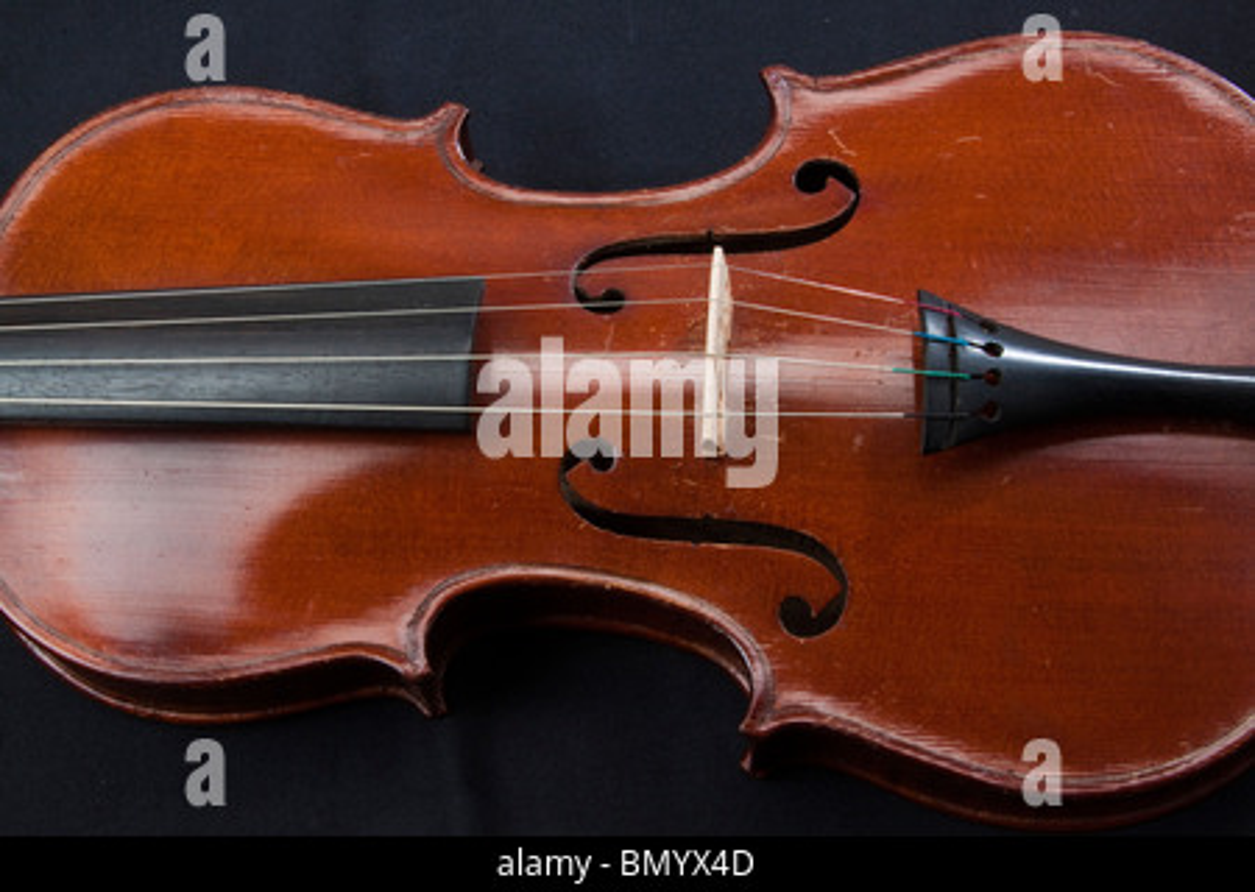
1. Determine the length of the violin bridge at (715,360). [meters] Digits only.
0.045
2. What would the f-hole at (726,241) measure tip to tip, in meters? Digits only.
0.071
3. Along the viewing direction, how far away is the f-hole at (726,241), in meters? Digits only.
0.410
